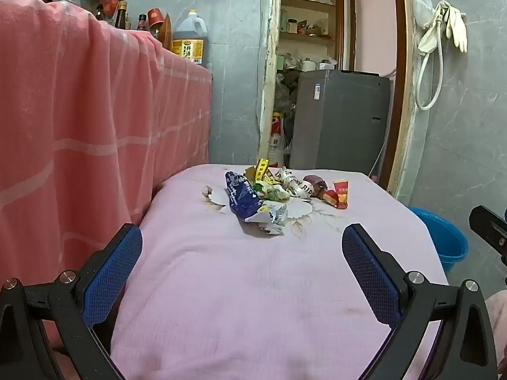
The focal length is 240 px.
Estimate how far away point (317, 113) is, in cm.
136.7
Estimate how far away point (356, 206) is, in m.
0.374
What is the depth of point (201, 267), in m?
0.234
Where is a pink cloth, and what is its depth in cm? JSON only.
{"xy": [58, 116], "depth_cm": 14.2}
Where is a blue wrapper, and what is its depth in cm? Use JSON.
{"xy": [245, 203], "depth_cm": 35.0}
